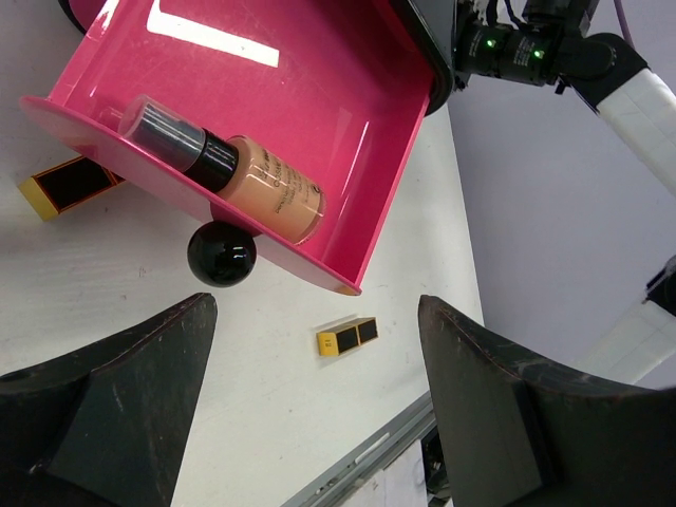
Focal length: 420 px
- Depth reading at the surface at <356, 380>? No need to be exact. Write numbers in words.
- Four hundred forty-two millimetres.
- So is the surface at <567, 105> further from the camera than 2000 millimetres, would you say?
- Nope.
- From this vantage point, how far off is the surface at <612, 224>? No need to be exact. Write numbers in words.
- Seven hundred ten millimetres.
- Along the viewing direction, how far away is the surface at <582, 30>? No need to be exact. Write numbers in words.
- Four hundred thirty-two millimetres.
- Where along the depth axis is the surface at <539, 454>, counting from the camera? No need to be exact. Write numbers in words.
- Sixty-four millimetres.
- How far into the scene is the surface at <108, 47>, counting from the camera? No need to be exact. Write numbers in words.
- One hundred fifty-six millimetres.
